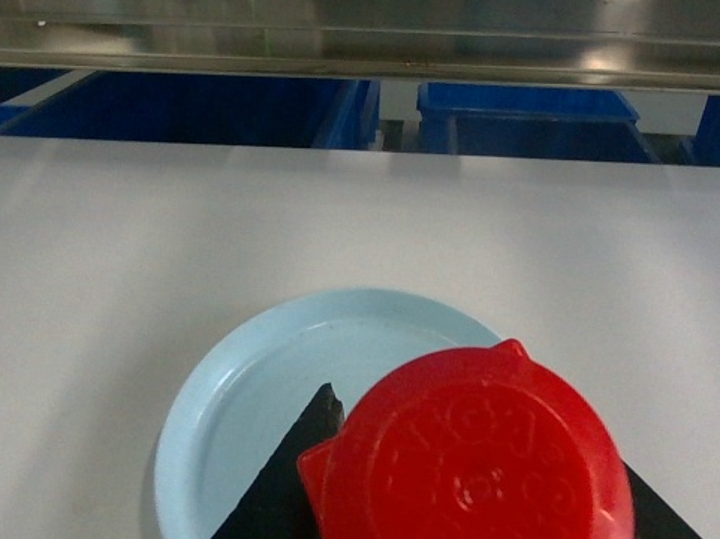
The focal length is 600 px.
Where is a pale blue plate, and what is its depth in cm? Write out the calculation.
Position in the image: (342, 339)
Edge pixels: (154, 487), (420, 296)
Size in pixels = sqrt((420 - 154)^2 + (487 - 296)^2) = 327 px
True size ≈ 16.6 cm
Distance = focal length * true size / size in pixels = 600 * 16.6 / 327 = 30.5 cm
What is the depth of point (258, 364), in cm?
31.3
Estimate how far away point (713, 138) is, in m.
0.799
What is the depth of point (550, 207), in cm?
43.6
